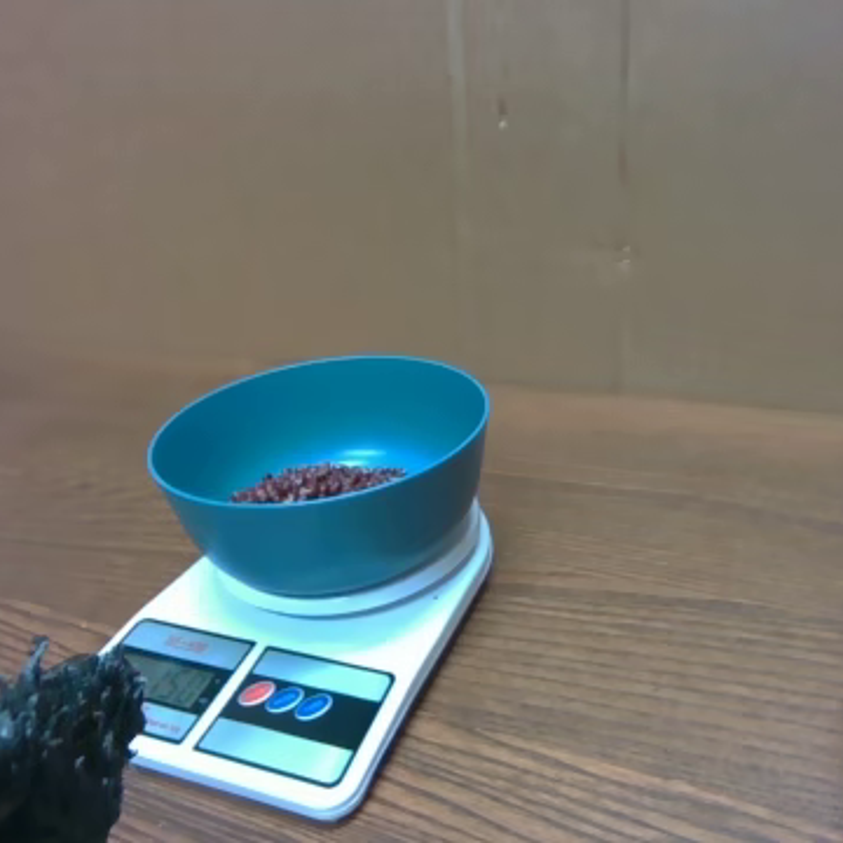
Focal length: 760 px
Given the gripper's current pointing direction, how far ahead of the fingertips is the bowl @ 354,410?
About 0.349 meters.
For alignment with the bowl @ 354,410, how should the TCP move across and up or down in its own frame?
Left by 0.097 meters and down by 0.116 meters.
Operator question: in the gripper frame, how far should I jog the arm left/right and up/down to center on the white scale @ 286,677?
Left by 0.100 meters and down by 0.171 meters.
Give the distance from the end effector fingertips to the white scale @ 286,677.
About 0.270 meters.
